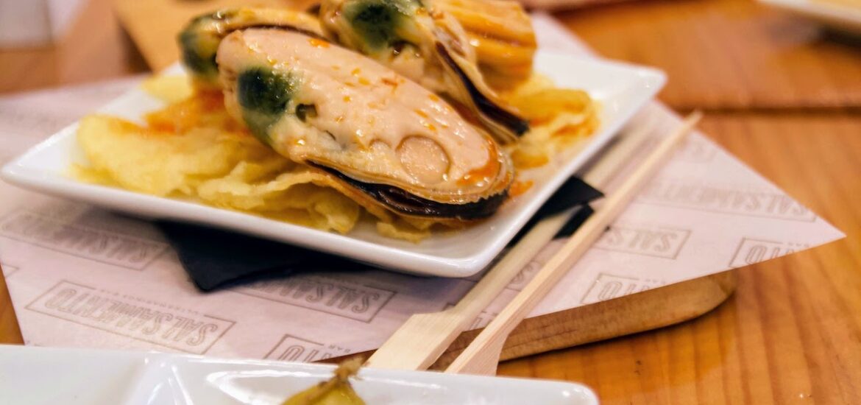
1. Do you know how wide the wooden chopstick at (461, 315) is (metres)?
0.005 metres
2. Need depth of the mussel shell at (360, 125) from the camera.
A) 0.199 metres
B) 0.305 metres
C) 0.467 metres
B
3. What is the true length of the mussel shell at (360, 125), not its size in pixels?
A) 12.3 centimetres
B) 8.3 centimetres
B
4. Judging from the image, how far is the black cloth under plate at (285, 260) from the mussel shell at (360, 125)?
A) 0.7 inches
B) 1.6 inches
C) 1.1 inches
B
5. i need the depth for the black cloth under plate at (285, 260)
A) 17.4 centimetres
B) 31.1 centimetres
B
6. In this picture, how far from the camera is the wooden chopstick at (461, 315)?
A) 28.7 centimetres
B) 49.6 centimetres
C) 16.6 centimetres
A
